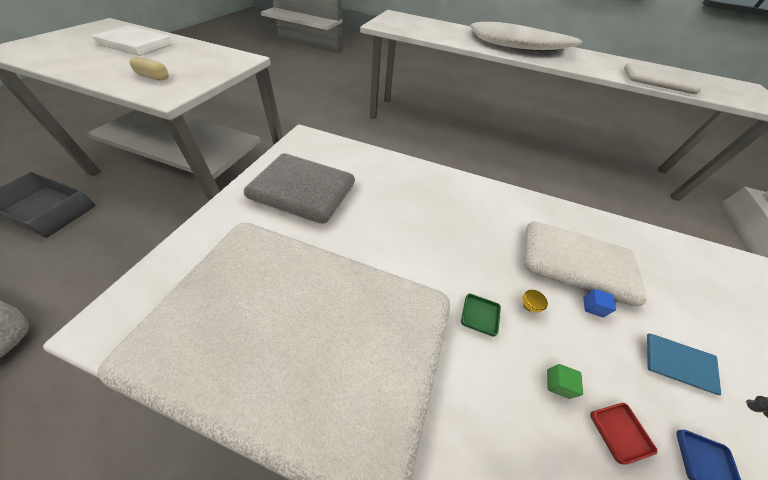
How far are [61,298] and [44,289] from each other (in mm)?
131

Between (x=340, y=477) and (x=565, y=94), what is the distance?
4.86 m

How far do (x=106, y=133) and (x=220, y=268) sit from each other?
7.162 feet

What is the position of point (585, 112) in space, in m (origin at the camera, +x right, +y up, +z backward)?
(2.556, 1.617, -3.497)

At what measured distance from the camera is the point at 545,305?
0.70 m

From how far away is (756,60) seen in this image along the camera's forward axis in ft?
11.60

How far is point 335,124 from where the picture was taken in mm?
2828

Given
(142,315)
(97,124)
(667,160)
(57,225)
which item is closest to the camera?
(142,315)

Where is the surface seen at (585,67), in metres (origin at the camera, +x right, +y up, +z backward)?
(1.545, 1.323, -2.114)

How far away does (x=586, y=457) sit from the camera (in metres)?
0.54

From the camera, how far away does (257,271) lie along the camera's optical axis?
65.9cm

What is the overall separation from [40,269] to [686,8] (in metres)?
6.76

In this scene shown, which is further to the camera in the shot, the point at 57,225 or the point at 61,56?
the point at 57,225

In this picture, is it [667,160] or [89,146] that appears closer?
[89,146]

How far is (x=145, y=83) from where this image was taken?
4.594 feet

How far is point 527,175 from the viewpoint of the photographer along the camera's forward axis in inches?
100.45

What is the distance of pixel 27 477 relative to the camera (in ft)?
3.48

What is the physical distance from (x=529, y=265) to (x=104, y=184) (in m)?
2.83

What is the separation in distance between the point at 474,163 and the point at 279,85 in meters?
2.46

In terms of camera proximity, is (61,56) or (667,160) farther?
(667,160)

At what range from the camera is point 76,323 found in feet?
2.03

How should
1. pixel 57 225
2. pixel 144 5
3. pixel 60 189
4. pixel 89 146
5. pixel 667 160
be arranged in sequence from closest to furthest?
pixel 57 225 < pixel 60 189 < pixel 89 146 < pixel 667 160 < pixel 144 5

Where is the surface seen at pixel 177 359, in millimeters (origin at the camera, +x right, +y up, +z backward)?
(-395, -228, -527)
